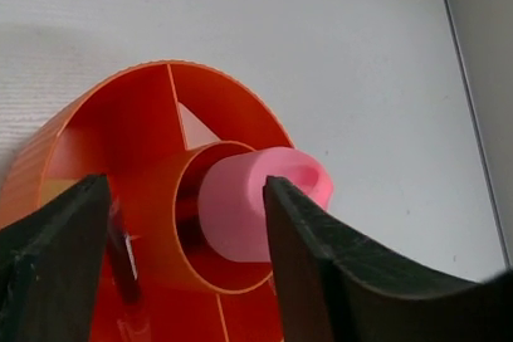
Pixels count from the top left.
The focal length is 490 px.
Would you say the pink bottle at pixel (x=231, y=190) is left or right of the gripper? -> I'd say right.
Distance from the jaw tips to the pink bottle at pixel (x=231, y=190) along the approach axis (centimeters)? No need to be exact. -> I'd say 1 centimeter.
